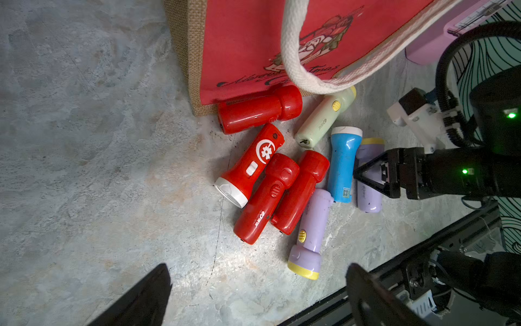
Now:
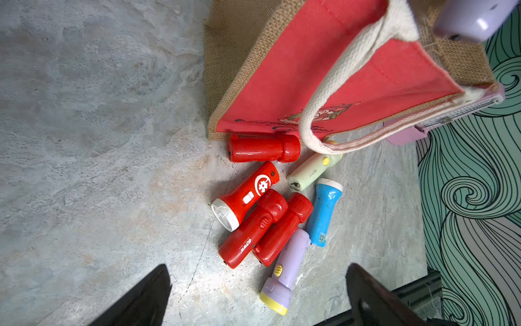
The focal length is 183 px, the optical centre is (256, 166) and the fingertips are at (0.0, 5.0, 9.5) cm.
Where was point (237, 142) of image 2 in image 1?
[226, 111]
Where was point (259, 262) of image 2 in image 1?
[279, 232]
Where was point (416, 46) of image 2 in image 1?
out of view
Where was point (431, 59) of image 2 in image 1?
out of view
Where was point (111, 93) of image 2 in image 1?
[80, 93]
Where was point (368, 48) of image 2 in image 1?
out of view
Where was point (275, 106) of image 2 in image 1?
[252, 50]
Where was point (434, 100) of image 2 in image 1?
out of view
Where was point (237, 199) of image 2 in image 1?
[240, 173]
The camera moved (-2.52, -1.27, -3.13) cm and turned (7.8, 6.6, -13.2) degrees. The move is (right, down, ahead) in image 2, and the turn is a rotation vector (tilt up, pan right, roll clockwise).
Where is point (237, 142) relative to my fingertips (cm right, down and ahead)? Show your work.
In image 1: (226, 111)
Lens distortion: small
Corrected for the turn = (226, 111) rotated by (-7.8, -6.6, 13.2) degrees = (216, 129)
Parallax in x = 216 - 237 = -21 px
Pixels from centre = 216 - 256 = -40 px
Depth = (focal length × move right - pixels from centre × move ahead) / parallax = (183 × (-2.52) - (-40) × (-3.13)) / (-21) = (-461.16 - 125.2) / (-21) = -586.36 / (-21) = 27.9 cm
Right of the camera ≈ -3.0 cm
Down from the camera ≈ -3.4 cm
From the fingertips = (right, down, depth) - fingertips = (-3.0, -3.4, 27.9) - (0.0, 5.0, 9.5) = (-3.0, -8.4, 18.4) cm
Between the fingers? no
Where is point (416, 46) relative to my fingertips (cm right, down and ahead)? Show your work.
In image 1: out of view, so can't triangulate
Depth ≈ 11.4 cm
Right of the camera ≈ 10.0 cm
Down from the camera ≈ -7.0 cm
From the fingertips = (right, down, depth) - fingertips = (10.0, -7.0, 11.4) - (0.0, 5.0, 9.5) = (10.0, -12.0, 1.9) cm
Between the fingers? no
